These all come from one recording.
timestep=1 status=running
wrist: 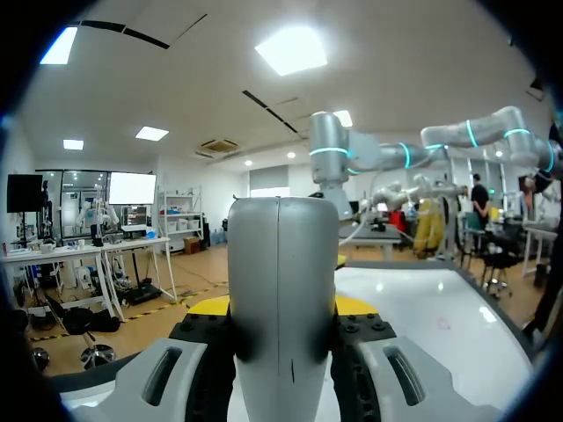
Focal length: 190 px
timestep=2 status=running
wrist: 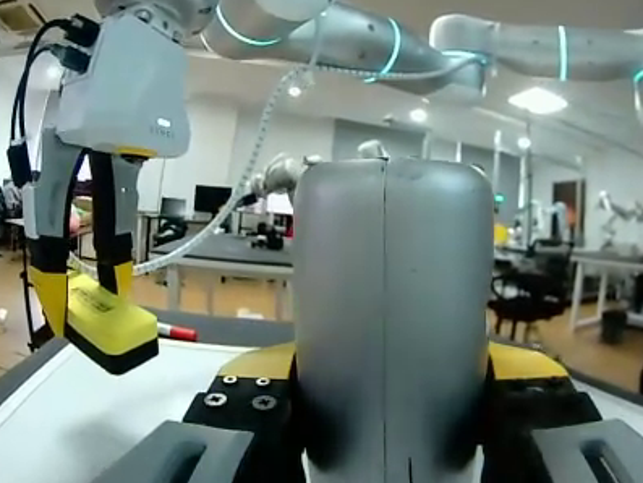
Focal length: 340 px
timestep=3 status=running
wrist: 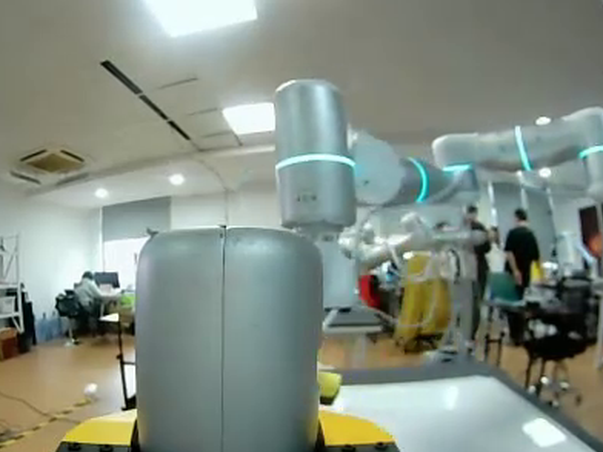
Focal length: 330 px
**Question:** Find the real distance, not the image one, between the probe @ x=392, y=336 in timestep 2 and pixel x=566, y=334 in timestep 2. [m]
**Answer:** 3.385 m

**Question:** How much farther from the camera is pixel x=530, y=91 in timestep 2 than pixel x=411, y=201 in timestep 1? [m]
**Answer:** 1.939 m

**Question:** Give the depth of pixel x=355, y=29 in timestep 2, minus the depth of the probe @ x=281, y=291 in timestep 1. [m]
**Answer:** 0.299 m

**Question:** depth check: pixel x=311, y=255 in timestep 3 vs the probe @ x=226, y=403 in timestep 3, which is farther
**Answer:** Pixel x=311, y=255 in timestep 3

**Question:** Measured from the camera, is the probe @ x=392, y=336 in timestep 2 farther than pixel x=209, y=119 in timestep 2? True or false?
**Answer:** False

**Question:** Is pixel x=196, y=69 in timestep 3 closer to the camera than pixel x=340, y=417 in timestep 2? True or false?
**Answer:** False

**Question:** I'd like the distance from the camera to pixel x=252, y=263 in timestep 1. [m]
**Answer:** 0.072 m

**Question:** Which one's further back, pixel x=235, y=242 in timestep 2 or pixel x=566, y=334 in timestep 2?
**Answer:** Pixel x=566, y=334 in timestep 2

